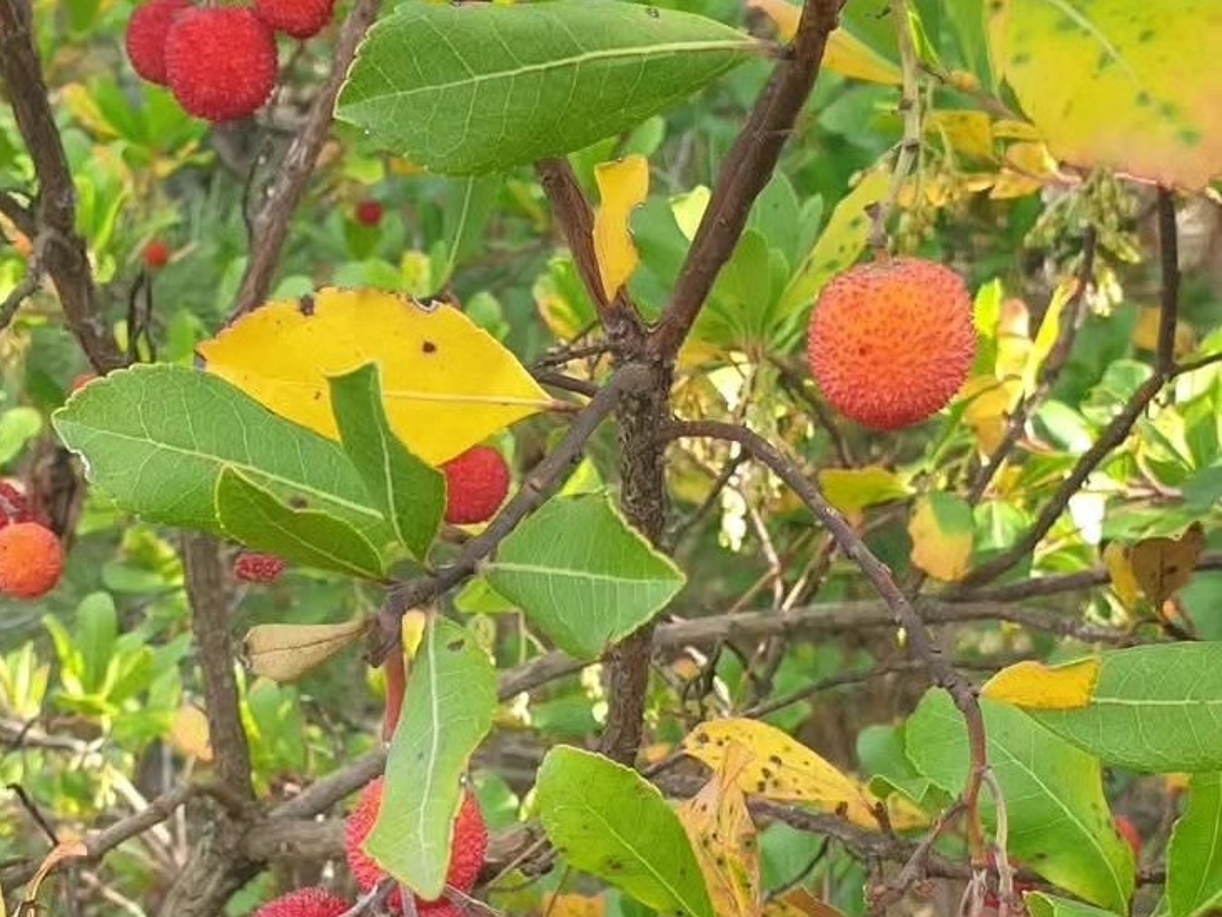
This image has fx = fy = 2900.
[request] How far away does the spot at pixel <419, 60> sit from the point where this was shot?
A) 79.5 centimetres
B) 39.1 centimetres
C) 55.7 centimetres
D) 27.4 centimetres
[reply] B) 39.1 centimetres
[request] what is distance of the bumpy red fruit near <892, 341> to the camera
A) 60.0 centimetres
B) 29.0 centimetres
C) 41.7 centimetres
D) 20.1 centimetres
[reply] C) 41.7 centimetres
[request] What is the depth value of the green leaf near <525, 77>?
A) 4.1 centimetres
B) 8.7 centimetres
C) 18.6 centimetres
D) 39.7 centimetres
[reply] D) 39.7 centimetres
[request] Looking at this photo, what's the depth of the yellow leaf near <406, 354>?
A) 116.1 centimetres
B) 70.0 centimetres
C) 42.2 centimetres
D) 25.4 centimetres
[reply] C) 42.2 centimetres
[request] how far apart the bumpy red fruit near <892, 341> and the spot at pixel <1124, 690>
A) 6.1 centimetres
B) 10.2 centimetres
[reply] A) 6.1 centimetres
[request] Need depth of the spot at pixel <1124, 690> from the camera.
A) 42.3 centimetres
B) 16.8 centimetres
C) 26.6 centimetres
D) 67.2 centimetres
[reply] A) 42.3 centimetres
[request] Estimate the distance from the camera to the spot at pixel <1084, 107>.
A) 59.5 centimetres
B) 23.7 centimetres
C) 94.4 centimetres
D) 37.5 centimetres
[reply] D) 37.5 centimetres
[request] What's the range from the camera to the spot at pixel <1064, 692>?
A) 41.7 centimetres
B) 23.7 centimetres
C) 73.6 centimetres
D) 129.9 centimetres
[reply] A) 41.7 centimetres
